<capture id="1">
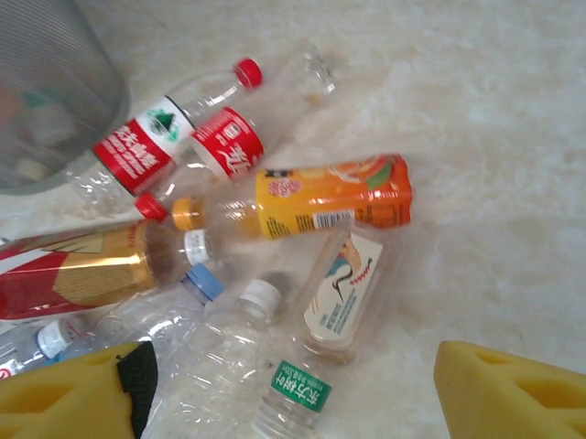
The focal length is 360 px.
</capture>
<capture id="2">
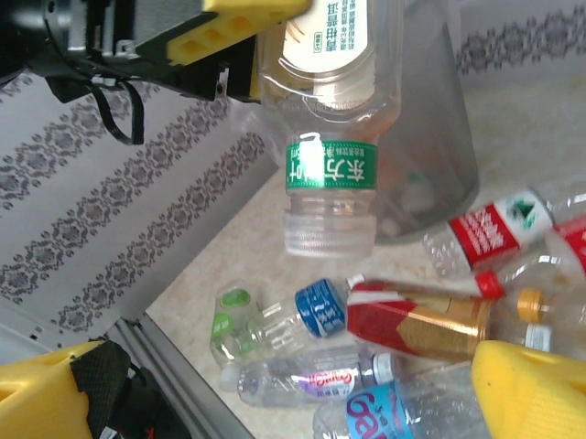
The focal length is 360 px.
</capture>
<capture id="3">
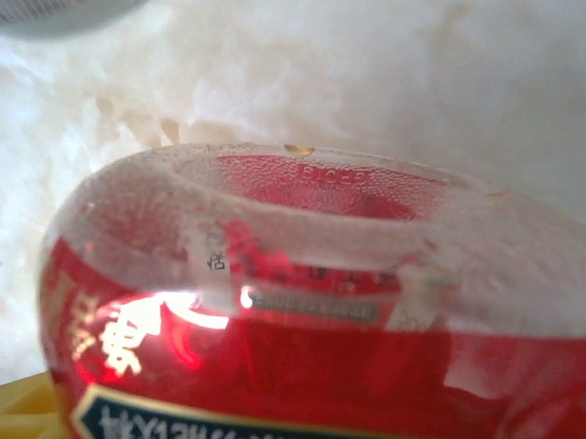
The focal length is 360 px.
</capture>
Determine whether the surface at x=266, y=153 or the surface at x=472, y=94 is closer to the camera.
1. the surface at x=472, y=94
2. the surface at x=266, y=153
1
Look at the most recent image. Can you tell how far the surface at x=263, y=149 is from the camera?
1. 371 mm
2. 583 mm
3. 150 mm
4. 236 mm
3
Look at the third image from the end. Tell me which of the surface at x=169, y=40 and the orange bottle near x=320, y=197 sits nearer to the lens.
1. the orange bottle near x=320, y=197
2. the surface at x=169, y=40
1
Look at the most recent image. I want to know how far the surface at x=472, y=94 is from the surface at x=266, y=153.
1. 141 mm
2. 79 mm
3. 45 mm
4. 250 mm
2
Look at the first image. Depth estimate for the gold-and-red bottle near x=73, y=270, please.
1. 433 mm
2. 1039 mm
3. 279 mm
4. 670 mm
3
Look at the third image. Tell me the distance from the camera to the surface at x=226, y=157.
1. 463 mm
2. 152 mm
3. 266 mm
2
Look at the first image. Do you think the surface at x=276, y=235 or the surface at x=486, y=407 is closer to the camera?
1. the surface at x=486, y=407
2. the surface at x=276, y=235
1
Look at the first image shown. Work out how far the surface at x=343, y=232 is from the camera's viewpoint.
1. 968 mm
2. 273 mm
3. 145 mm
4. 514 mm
2
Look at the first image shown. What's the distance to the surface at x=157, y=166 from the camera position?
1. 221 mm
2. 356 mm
2
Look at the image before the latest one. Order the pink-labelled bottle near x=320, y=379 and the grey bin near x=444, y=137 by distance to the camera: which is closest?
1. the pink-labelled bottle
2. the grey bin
1
